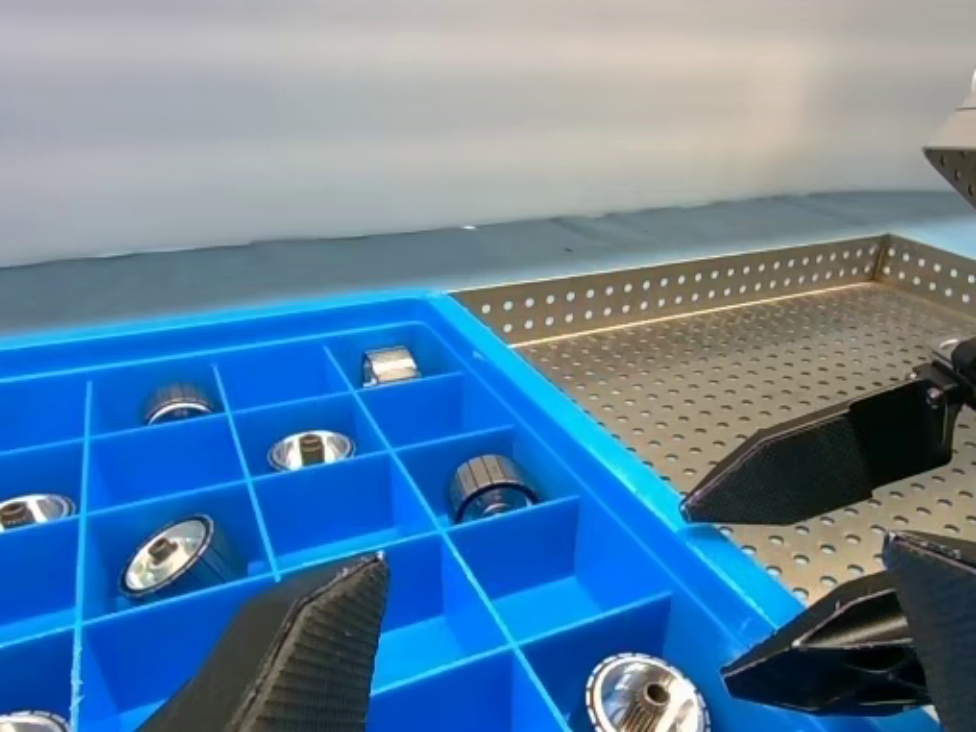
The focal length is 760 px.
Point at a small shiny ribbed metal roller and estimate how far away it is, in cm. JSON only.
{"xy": [488, 487], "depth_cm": 26.8}
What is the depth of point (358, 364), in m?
0.36
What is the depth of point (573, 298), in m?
0.50
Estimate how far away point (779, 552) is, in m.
0.31
